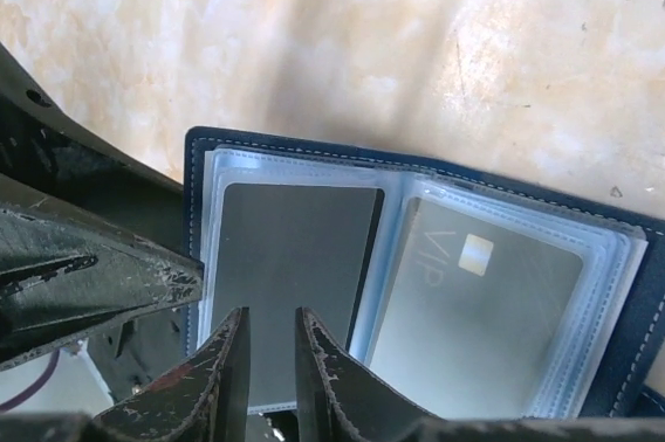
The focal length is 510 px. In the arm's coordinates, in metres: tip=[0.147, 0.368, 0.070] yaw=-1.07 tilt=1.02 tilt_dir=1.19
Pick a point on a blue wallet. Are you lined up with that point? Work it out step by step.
Blue wallet: at (618, 396)
Going straight down, the gripper lands at: (372, 291)
Offset right in the image: about 0.079 m
Offset up in the image: about -0.015 m
Image right, in the arm's axes = (cos(yaw), sin(yaw)) = (cos(-1.07), sin(-1.07)) = (0.480, -0.877)
Image up, in the arm's axes = (-sin(yaw), cos(yaw)) = (0.877, 0.480)
Move = offset right * image right + offset up * image up = 0.079 * (0.480, -0.877) + (-0.015) * (0.877, 0.480) = (0.025, -0.076) m
Target = tip + move = (0.147, 0.368) + (0.025, -0.076) = (0.172, 0.292) m
Length of the move = sqrt(0.025^2 + (-0.076)^2) = 0.080 m
Lined up (within 0.02 m)? 0.080 >= 0.02, so no
